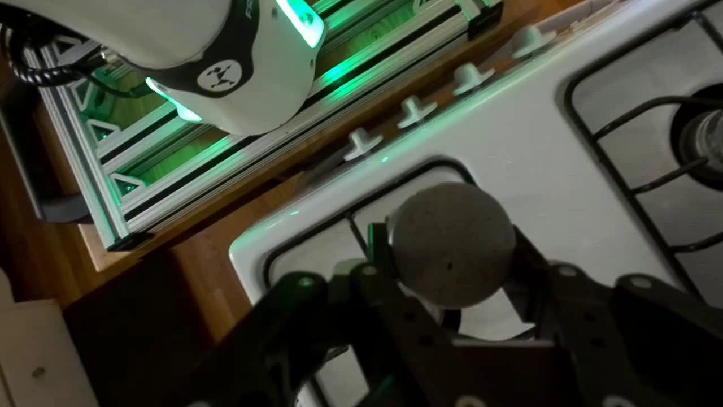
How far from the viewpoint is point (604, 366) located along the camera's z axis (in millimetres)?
79

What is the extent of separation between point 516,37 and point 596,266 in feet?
0.821

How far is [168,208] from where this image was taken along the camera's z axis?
1.563ft

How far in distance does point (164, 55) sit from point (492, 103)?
0.280 metres

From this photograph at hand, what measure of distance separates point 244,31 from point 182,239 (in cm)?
35.8

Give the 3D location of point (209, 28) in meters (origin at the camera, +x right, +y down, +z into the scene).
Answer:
(-0.110, -0.126, 0.295)

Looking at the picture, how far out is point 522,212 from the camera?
37.5 cm

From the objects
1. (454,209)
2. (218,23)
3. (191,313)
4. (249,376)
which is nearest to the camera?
(249,376)

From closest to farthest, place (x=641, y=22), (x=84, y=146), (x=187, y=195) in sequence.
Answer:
(x=641, y=22) → (x=187, y=195) → (x=84, y=146)

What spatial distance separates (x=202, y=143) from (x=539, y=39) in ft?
1.239

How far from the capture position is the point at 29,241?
67.03 inches

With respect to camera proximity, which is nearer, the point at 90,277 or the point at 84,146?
the point at 84,146

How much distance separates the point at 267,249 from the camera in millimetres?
423

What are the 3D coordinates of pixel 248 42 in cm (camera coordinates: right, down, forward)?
(-9.3, -13.0, 33.0)

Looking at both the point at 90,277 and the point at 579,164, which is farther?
the point at 90,277

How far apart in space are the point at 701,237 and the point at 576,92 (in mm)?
166

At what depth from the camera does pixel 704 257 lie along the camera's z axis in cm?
35.8

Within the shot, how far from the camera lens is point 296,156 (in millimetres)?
485

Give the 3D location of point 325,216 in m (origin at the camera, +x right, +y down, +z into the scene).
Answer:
(-0.039, 0.011, 0.413)

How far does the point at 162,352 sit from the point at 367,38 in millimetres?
1505

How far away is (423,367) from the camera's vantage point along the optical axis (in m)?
0.078

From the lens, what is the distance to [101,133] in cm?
51.3

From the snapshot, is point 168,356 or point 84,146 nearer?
point 84,146
